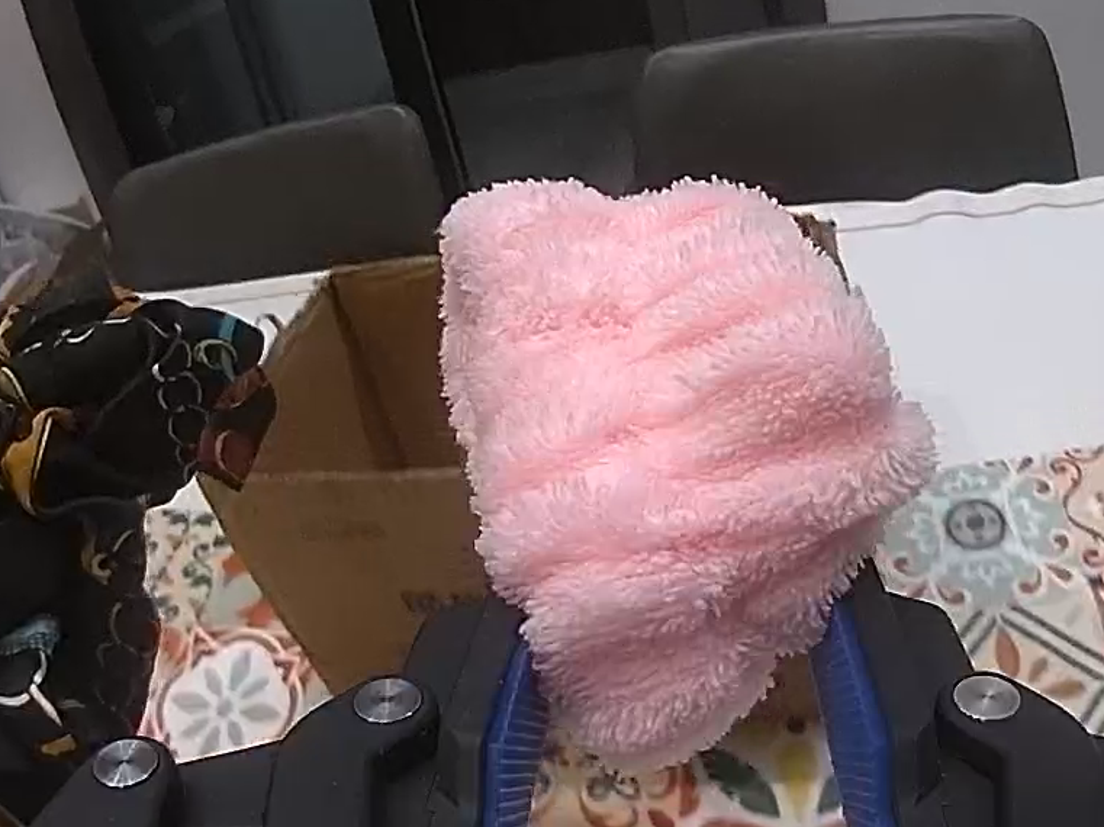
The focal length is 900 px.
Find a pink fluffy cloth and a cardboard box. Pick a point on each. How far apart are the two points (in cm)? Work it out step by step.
Pink fluffy cloth: at (688, 434), depth ≈ 9.7 cm
Cardboard box: at (350, 518), depth ≈ 27.5 cm
Gap across the image ≈ 12.5 cm
Depth gap = 27.5 - 9.7 = 17.8 cm
Straight-line distance = √(gap across the image² + depth gap²) = √(12.5² + 17.8²) = 21.8 cm
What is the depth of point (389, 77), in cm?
160.7
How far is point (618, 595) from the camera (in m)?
0.089
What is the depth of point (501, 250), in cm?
11.8
